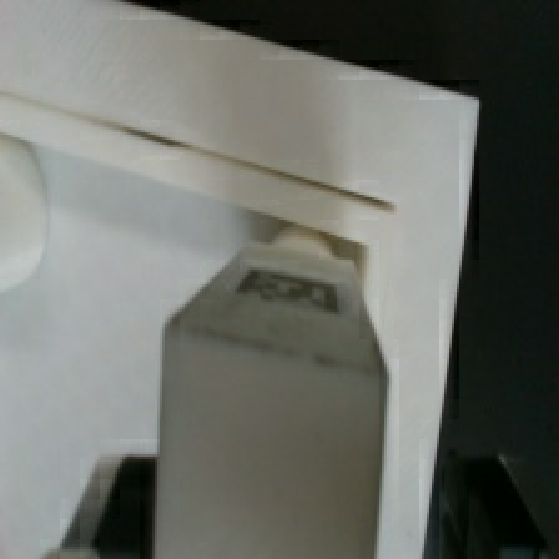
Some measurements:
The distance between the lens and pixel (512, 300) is 14.5 centimeters.
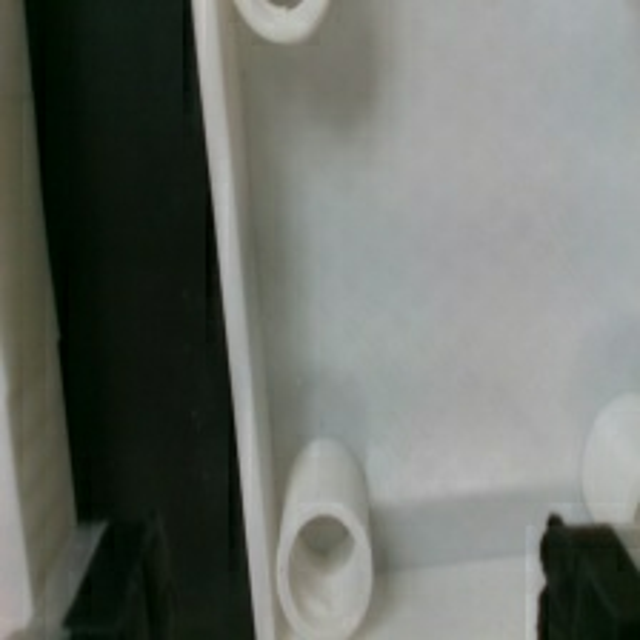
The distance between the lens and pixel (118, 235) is 16.4 centimeters.
